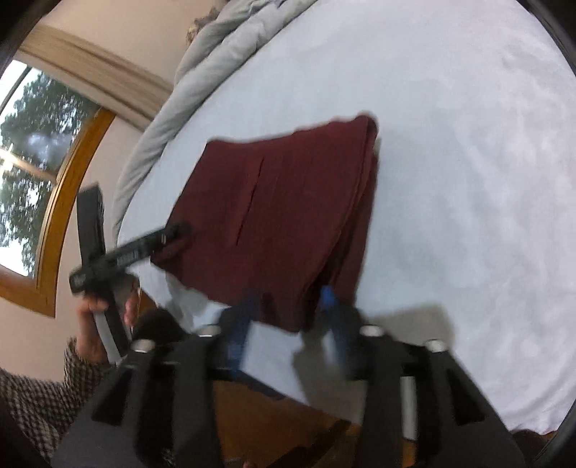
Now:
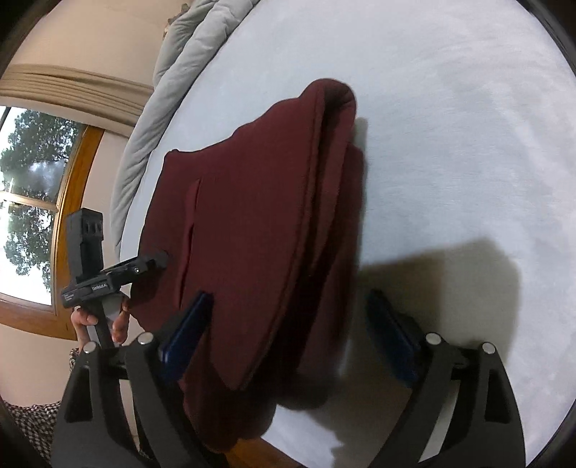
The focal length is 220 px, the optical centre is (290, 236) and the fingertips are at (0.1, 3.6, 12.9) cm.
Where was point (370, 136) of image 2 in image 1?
[384, 151]
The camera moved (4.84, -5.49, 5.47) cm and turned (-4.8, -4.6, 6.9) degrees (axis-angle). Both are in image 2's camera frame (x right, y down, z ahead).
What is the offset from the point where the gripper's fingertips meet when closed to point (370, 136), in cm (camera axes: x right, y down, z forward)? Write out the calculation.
Match in image 1: (384, 151)
Lens distortion: too large to triangulate
Depth ≈ 13.3 cm
Right of the camera ≈ 5.5 cm
Down from the camera ≈ -6.8 cm
From the fingertips = (right, down, depth) − fingertips = (5.5, -6.8, 13.3) − (0.1, 3.6, 12.9) = (5.4, -10.4, 0.4) cm
If I closed now, would that point be between the fingertips? no
